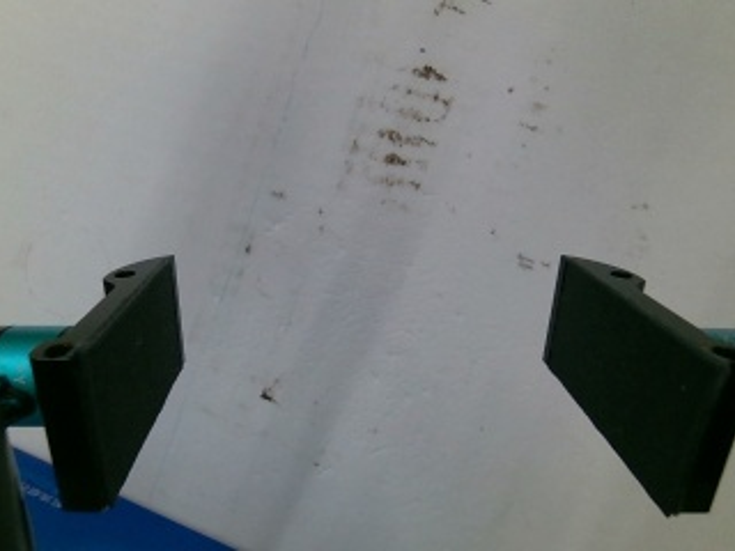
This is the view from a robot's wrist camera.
(1) Would the spot at (171, 141) be more than 50 centimetres from the camera in this shot?
A: Yes
B: No
Solution: B
(2) Give me the range from the camera to the spot at (17, 113).
A: 6 centimetres
B: 25 centimetres
C: 12 centimetres
Solution: B
(3) dist the spot at (244, 490) to the spot at (469, 175)?
A: 20 centimetres
B: 31 centimetres
Solution: A
(4) What is the depth value of the spot at (536, 251)?
A: 17 centimetres
B: 25 centimetres
Solution: B
(5) What's the distance from my viewpoint to the spot at (244, 490)?
A: 25 centimetres
B: 59 centimetres
C: 17 centimetres
D: 39 centimetres
Solution: A
(6) Guess how far the spot at (297, 164) is from the lens.
A: 10 centimetres
B: 25 centimetres
C: 16 centimetres
Solution: B
(7) distance camera the spot at (173, 210)
A: 51 centimetres
B: 36 centimetres
C: 72 centimetres
D: 25 centimetres
Solution: D
(8) Compute the depth of the spot at (469, 175) in camera coordinates.
A: 17 centimetres
B: 52 centimetres
C: 36 centimetres
D: 25 centimetres
Solution: D
